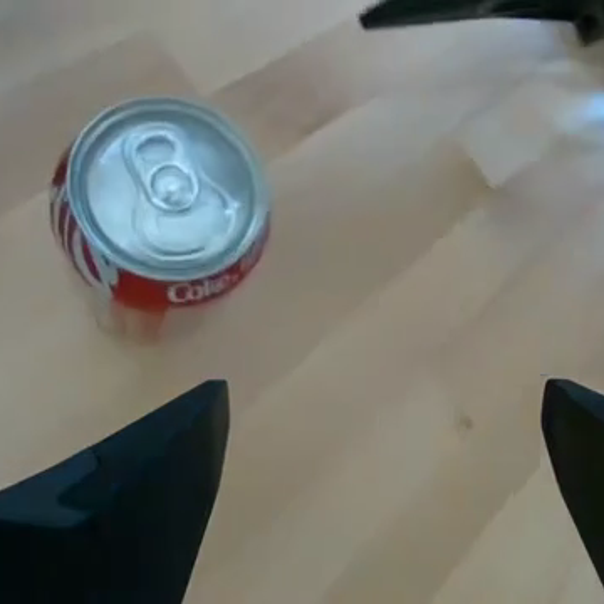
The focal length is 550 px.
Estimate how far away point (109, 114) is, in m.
0.150
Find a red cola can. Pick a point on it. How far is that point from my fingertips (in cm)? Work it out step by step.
Where the fingertips would meet: pixel (380, 402), depth ~ 11.0 cm
Red cola can: pixel (160, 198), depth ~ 15.2 cm
Ahead = object depth - fingertip depth = 15.2 - 11.0 = 4.2 cm
Right of the fingertips ~ -5.8 cm
Down from the fingertips ~ -5.0 cm
Total distance = sqrt(ahead**2 + right**2 + down**2) = sqrt(4.2**2 + (-5.8)**2 + (-5.0)**2) = 8.7 cm
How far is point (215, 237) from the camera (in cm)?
15.6
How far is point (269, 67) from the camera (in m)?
0.312
